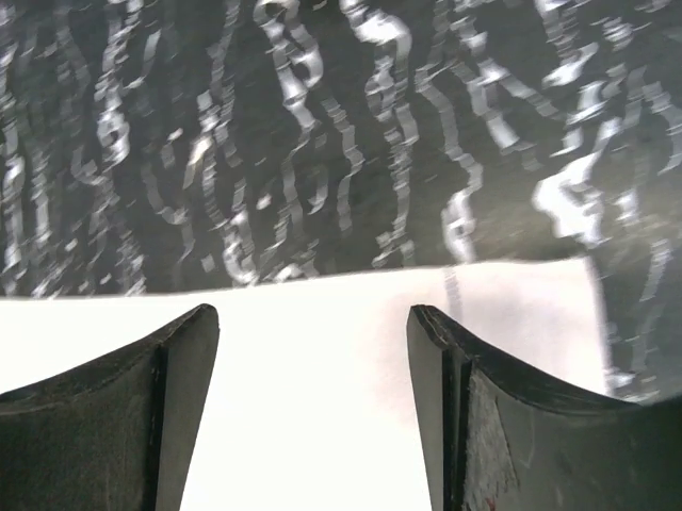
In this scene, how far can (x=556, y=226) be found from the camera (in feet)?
0.731

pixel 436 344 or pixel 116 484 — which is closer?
pixel 116 484

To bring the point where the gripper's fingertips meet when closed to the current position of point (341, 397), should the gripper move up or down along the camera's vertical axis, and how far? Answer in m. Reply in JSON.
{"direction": "down", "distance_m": 0.065}

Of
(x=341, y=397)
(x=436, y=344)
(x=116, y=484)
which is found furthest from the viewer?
(x=341, y=397)

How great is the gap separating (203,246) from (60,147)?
6.79 inches

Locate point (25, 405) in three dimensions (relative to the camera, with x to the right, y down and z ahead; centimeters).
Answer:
(-4.8, 2.3, 6.8)

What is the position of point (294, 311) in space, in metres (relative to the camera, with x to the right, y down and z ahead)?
(-0.028, 0.034, 0.283)

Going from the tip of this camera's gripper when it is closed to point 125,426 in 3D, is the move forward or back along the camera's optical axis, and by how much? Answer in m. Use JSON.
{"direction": "back", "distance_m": 0.070}

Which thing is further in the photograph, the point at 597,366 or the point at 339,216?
the point at 339,216

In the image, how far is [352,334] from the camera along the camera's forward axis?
0.875 ft

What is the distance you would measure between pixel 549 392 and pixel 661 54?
20.2cm

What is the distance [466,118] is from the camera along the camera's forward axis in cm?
24.0

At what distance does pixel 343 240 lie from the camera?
0.270 meters

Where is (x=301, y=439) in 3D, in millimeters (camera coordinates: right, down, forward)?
(-25, 113, 281)

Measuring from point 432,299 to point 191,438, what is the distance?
15.8 centimetres

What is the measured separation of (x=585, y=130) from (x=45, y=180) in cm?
40.1

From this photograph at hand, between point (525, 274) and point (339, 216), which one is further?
point (339, 216)

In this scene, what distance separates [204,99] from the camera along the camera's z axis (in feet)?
1.028

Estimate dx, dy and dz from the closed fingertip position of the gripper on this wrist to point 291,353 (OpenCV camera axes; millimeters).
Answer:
(-21, 42, 135)

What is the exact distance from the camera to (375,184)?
0.858ft

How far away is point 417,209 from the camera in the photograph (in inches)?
9.91

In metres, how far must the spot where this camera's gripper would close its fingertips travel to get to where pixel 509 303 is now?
0.125

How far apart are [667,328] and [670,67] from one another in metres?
0.115

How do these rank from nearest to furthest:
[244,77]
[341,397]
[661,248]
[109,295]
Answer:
1. [661,248]
2. [341,397]
3. [244,77]
4. [109,295]

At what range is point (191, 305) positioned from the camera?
0.318 metres

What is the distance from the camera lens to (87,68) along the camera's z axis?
363 millimetres

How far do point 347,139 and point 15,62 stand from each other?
1.104 ft
